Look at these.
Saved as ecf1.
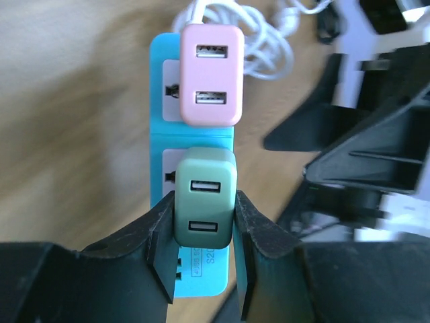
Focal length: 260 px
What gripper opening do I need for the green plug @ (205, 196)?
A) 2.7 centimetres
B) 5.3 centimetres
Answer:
A)
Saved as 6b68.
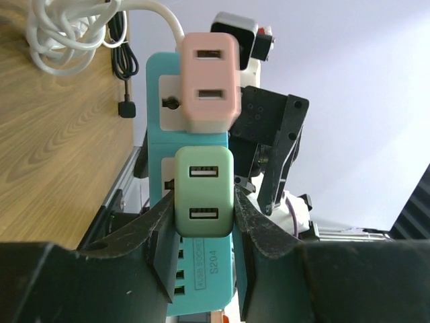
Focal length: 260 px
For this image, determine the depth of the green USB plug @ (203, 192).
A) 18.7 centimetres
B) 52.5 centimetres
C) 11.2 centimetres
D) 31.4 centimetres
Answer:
C)
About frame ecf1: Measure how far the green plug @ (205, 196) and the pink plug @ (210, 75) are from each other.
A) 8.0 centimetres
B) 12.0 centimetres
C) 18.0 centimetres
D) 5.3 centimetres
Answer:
D)
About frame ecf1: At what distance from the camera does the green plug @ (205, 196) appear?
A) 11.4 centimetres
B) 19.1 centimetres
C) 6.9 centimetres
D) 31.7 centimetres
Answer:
A)
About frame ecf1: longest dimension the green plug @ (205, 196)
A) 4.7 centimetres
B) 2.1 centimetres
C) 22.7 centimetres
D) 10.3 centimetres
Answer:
A)
